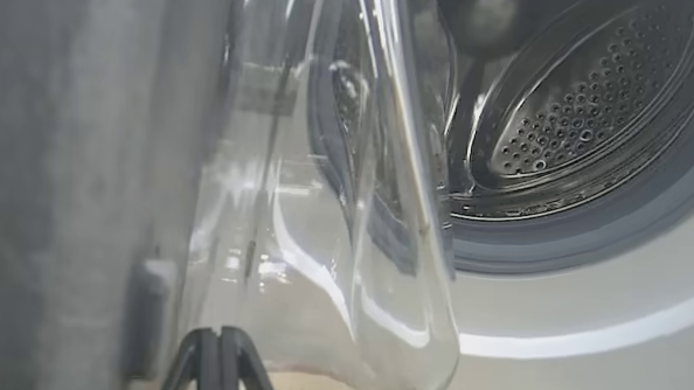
(1) distance from camera to the spot at pixel column 609, row 195 in inches?
Solution: About 19.6 inches
(2) Distance of the spot at pixel column 639, row 255 from the lens in inches?
Solution: About 19.5 inches
(3) At what distance from the camera does the spot at pixel column 473, row 300 appear in inches?
Solution: About 21.2 inches
(4) Work out how far the spot at pixel column 644, row 176 is from the camera's viewpoint. (in inches)
Solution: About 19.1 inches
